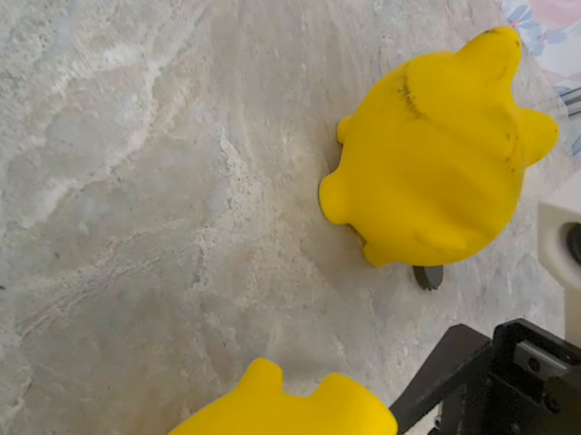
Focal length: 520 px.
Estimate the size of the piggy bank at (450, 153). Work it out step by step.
Physical size ~ 13.2 cm
Opposite edges: (323, 210), (541, 113)
Size in the image = sqrt((541 - 323)**2 + (210 - 113)**2) = 239 px
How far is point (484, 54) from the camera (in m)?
0.26
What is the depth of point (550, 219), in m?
0.16
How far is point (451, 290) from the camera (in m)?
0.41
